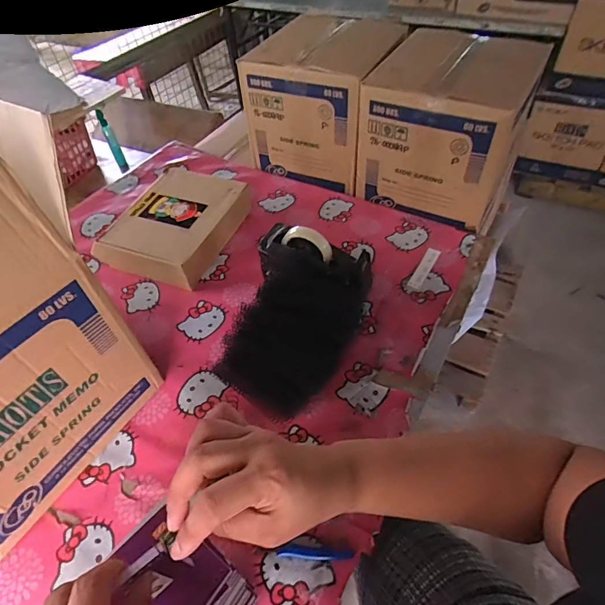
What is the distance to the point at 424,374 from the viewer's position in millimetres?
654

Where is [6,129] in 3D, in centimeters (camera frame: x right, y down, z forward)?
(-30.5, -17.9, 42.1)

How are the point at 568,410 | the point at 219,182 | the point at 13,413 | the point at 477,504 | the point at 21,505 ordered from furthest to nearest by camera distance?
the point at 568,410
the point at 219,182
the point at 21,505
the point at 13,413
the point at 477,504

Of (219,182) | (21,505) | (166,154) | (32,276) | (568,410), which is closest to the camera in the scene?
(32,276)

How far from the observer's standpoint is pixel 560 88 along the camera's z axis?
1.51 m

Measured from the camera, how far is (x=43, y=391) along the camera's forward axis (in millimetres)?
486

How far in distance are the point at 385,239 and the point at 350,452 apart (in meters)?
0.62

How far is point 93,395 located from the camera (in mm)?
554

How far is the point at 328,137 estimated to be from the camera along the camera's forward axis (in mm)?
876

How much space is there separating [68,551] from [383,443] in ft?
1.53

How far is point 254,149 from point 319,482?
87.5 cm

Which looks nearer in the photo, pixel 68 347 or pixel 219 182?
pixel 68 347

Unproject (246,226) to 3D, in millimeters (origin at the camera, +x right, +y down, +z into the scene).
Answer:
(-124, -169, 899)

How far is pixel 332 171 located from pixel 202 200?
0.30m

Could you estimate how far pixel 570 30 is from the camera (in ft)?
4.52

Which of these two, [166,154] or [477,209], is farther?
[166,154]

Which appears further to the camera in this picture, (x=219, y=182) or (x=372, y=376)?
(x=219, y=182)

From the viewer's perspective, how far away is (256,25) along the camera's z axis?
2.15 metres

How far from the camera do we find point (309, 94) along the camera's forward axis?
82.0cm

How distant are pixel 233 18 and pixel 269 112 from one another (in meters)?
1.65

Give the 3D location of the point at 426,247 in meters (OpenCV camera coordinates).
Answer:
(0.251, -0.110, 0.827)

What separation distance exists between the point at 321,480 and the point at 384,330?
1.483ft

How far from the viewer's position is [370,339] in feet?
2.31
